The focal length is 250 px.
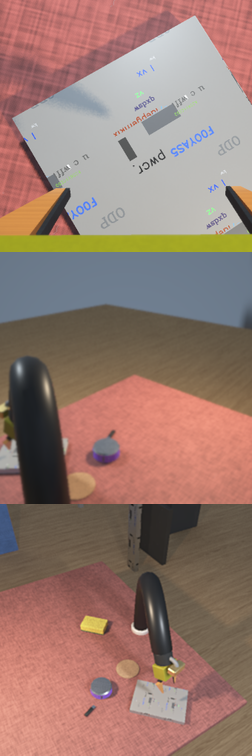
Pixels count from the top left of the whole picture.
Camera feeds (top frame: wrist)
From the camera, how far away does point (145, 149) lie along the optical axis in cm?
15.9

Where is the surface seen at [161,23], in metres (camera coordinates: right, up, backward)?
(0.027, 0.076, -0.194)

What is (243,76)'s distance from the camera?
0.187 m

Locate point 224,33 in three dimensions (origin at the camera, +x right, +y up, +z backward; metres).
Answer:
(0.074, 0.069, -0.193)

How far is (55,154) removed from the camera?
15.8cm

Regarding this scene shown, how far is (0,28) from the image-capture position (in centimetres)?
19.3

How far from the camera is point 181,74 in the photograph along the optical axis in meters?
0.167

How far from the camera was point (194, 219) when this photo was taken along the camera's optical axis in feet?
0.495

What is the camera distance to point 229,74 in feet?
0.550

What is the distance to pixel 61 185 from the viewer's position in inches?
6.09
